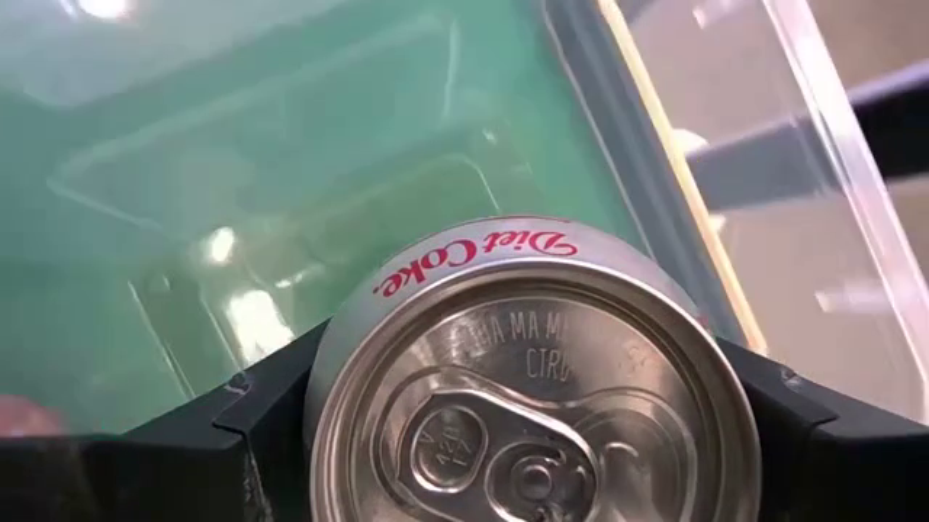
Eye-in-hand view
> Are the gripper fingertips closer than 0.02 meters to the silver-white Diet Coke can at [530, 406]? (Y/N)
N
